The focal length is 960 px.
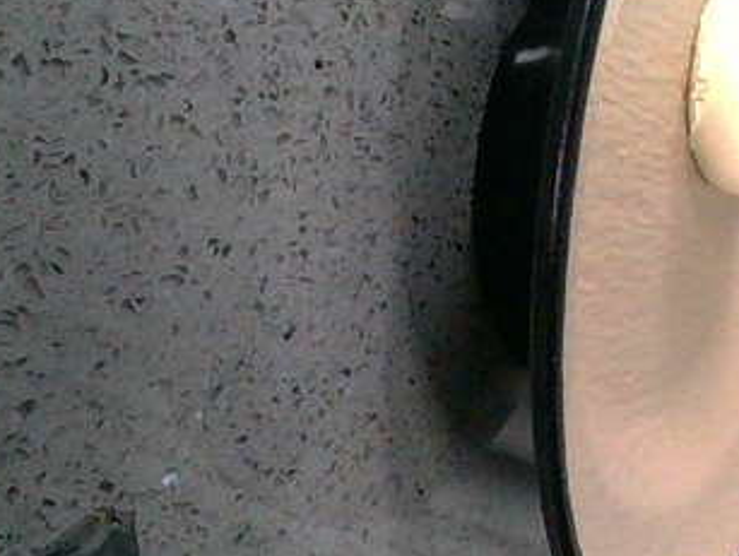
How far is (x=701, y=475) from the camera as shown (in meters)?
0.257

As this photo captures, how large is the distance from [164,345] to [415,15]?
80 millimetres

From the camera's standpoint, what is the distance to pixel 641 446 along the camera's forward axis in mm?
241

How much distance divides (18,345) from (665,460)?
177mm

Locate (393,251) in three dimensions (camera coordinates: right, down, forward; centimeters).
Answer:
(0.5, -0.5, 18.9)

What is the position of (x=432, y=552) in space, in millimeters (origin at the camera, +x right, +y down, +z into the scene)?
(15, 64, 220)

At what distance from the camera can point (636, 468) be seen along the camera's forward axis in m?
0.233

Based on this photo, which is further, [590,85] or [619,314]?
[619,314]

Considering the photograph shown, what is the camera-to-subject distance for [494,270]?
0.723 feet

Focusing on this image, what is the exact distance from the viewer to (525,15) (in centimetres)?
21.4

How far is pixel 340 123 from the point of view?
0.171 metres

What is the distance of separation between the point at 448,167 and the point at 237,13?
0.217 ft

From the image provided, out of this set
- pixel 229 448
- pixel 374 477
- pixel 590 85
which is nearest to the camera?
pixel 590 85

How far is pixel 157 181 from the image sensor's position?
14.1 cm

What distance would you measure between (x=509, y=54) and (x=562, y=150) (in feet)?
0.270

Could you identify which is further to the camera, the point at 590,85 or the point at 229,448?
the point at 229,448

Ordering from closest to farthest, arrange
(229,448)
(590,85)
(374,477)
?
(590,85)
(229,448)
(374,477)

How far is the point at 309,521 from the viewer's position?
0.181 metres

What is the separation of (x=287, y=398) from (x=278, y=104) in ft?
0.168

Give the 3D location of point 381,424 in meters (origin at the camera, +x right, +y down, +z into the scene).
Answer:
(0.003, 0.030, 0.195)

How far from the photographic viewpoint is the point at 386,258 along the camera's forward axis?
0.615 feet

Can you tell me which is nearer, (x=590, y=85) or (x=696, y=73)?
(x=590, y=85)
